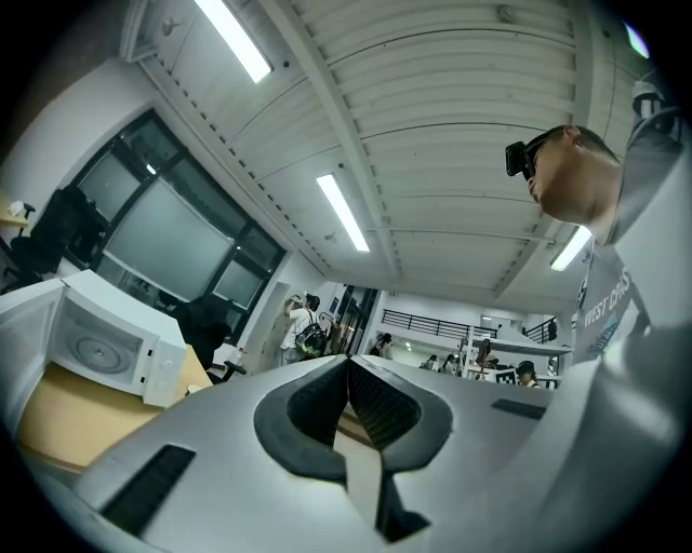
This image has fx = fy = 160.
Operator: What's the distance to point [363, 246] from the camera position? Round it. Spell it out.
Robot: Seven feet
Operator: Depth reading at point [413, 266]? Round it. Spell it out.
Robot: Nine feet
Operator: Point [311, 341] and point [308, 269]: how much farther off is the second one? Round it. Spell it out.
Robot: Five feet
